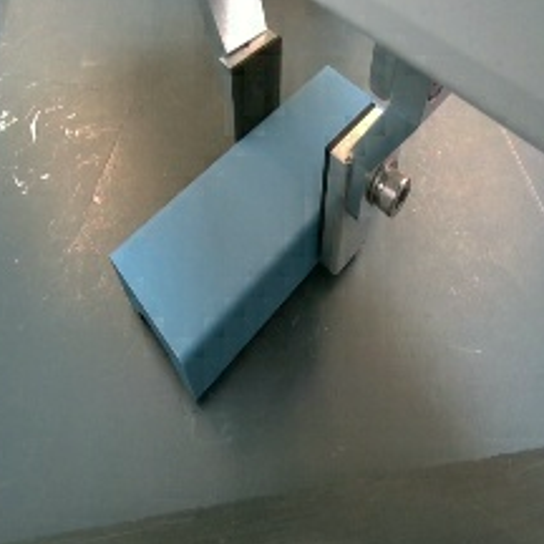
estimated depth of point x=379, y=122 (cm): 10.5
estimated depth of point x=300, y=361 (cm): 12.9
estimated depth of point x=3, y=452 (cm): 11.8
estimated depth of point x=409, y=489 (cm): 10.3
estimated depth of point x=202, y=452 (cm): 11.7
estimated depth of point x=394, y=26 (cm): 6.6
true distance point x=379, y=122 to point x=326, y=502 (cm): 7.7
